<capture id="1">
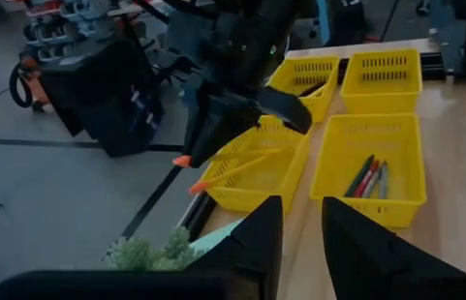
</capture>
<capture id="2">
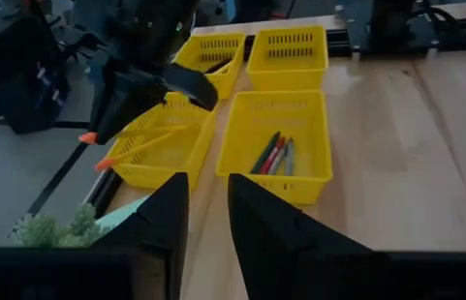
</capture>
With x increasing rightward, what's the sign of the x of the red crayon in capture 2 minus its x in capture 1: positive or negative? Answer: Negative
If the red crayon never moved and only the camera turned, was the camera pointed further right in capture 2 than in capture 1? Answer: Yes
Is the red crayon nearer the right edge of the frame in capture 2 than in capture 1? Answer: No
